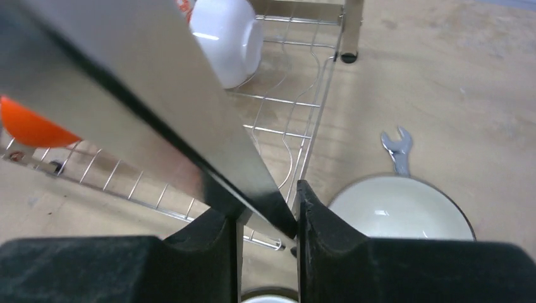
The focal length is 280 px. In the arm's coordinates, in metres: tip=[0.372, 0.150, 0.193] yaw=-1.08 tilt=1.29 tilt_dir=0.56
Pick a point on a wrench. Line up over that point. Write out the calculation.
Wrench: at (399, 148)
Going straight down, the gripper lands at: (311, 227)
Gap right in the picture ≈ 0.108 m
Gap up in the picture ≈ 0.086 m
Picture right, in the arm's axes = (cos(yaw), sin(yaw)) = (cos(-1.08), sin(-1.08)) = (0.471, -0.882)
Picture up, in the arm's axes = (-sin(yaw), cos(yaw)) = (0.882, 0.471)
Move = gap right × picture right + gap up × picture up = 0.108 × (0.471, -0.882) + 0.086 × (0.882, 0.471) = (0.127, -0.055) m
Target = tip + move = (0.372, 0.150) + (0.127, -0.055) = (0.499, 0.095) m
Distance to move = √(0.127² + (-0.055)²) = 0.138 m
Already lined up (within 0.02 m)? 0.138 ≥ 0.02, so no
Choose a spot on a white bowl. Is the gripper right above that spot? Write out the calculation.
White bowl: at (391, 206)
Going straight down, the gripper lands at: (311, 227)
Gap right in the picture ≈ 0.079 m
Gap up in the picture ≈ 0.005 m
Picture right, in the arm's axes = (cos(yaw), sin(yaw)) = (cos(-1.08), sin(-1.08)) = (0.471, -0.882)
Picture up, in the arm's axes = (-sin(yaw), cos(yaw)) = (0.882, 0.471)
Move = gap right × picture right + gap up × picture up = 0.079 × (0.471, -0.882) + 0.005 × (0.882, 0.471) = (0.042, -0.067) m
Target = tip + move = (0.372, 0.150) + (0.042, -0.067) = (0.414, 0.083) m
Distance to move = √(0.042² + (-0.067)²) = 0.079 m
Lined up (within 0.02 m)? 0.079 ≥ 0.02, so no
